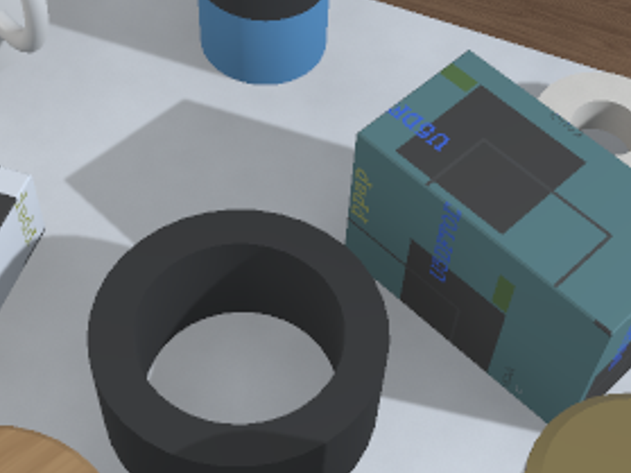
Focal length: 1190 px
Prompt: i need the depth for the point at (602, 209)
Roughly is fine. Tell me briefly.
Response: Approximately 43 centimeters.

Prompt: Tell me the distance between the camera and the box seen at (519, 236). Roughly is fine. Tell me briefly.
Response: Around 42 centimeters.

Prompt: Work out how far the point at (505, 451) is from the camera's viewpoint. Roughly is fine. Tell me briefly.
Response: 45 centimeters.

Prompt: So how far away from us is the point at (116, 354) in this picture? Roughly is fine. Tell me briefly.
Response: 42 centimeters, roughly.

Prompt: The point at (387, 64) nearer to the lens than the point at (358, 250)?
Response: No

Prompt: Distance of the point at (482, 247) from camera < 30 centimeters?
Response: No

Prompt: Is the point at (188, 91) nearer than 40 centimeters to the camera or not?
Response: No

